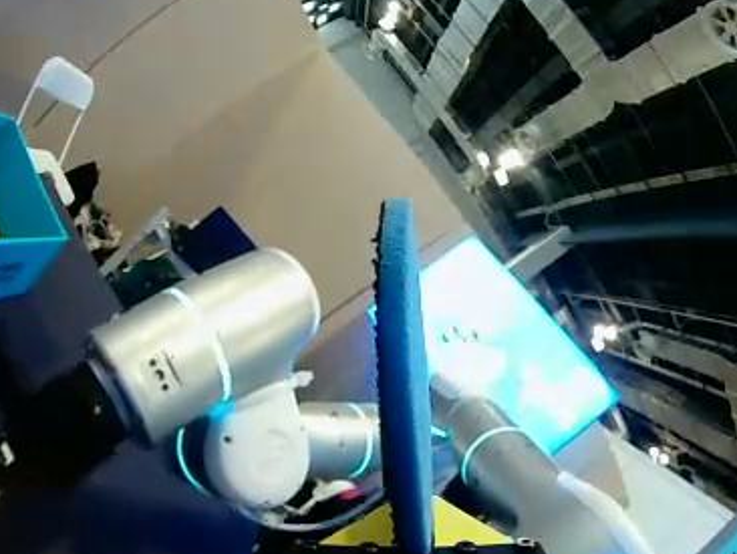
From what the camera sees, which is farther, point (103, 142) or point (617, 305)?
point (617, 305)

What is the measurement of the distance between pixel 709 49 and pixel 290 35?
3.631 metres

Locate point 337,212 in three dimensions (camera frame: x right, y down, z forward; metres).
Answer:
(-0.173, -0.352, 2.309)

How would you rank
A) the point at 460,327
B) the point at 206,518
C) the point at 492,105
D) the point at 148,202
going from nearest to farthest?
1. the point at 206,518
2. the point at 460,327
3. the point at 148,202
4. the point at 492,105

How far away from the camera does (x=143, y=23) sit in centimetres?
174.9

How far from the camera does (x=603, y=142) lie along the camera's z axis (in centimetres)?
542.1

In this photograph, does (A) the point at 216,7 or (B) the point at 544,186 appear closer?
(A) the point at 216,7

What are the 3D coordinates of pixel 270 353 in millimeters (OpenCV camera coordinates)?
(-76, 57, 318)

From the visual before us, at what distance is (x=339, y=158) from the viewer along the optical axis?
2335mm

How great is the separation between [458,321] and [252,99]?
5.815 ft

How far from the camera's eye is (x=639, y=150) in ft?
15.924

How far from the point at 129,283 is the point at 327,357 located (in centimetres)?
106.1

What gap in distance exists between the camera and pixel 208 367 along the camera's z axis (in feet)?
0.910

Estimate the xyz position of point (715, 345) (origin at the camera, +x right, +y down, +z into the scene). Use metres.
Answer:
(5.589, 0.926, 5.159)

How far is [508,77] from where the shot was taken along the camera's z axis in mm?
6062

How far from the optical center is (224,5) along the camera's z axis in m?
1.920

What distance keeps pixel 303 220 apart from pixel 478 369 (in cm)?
123.4

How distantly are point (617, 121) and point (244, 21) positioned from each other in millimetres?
5015

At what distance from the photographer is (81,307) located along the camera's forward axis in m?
0.729

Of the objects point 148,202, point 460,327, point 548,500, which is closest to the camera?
point 548,500

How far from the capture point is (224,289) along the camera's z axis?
30.8cm

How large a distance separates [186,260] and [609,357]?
8.685 m

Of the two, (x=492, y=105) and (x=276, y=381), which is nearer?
(x=276, y=381)
